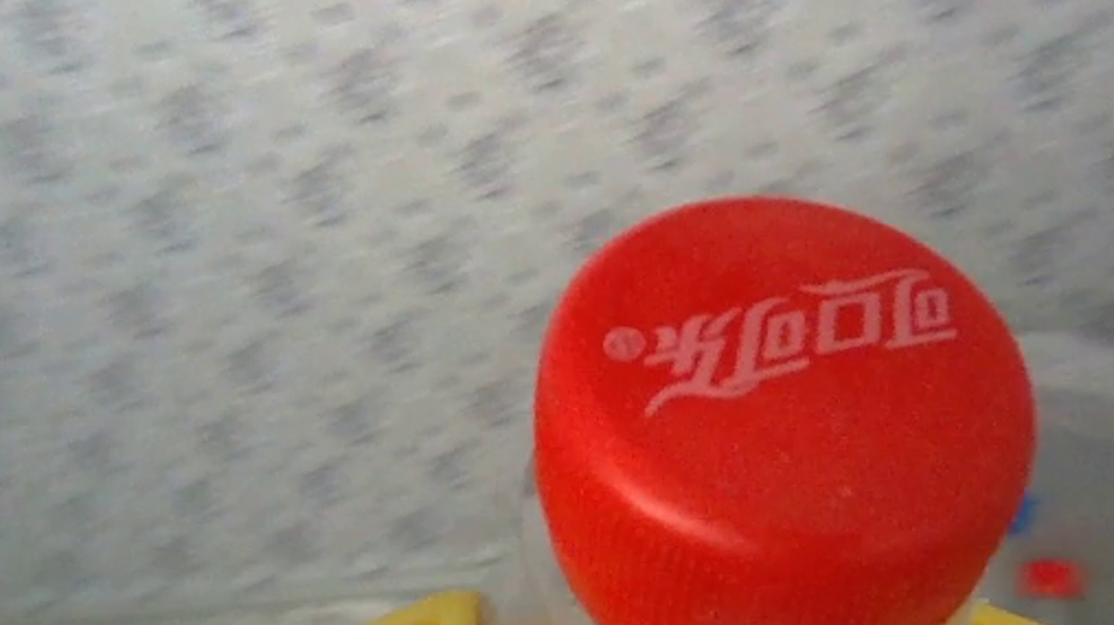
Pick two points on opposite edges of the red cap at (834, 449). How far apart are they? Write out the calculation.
Physical span ≈ 3.2 cm
Edges: (536, 449), (1031, 449)
Span in pixels = 1031 - 536 = 495 px
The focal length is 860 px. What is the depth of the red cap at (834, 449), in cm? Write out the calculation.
Distance = focal length · physical span / span in pixels = 860 · 3.2 / 495 = 5.6 cm
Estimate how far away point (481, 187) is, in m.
0.559
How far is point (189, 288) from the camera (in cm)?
61.1
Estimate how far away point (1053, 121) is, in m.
0.523
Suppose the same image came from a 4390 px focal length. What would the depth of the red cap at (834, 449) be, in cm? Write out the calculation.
Distance = focal length · physical span / span in pixels = 4390 · 3.2 / 495 = 28.4 cm
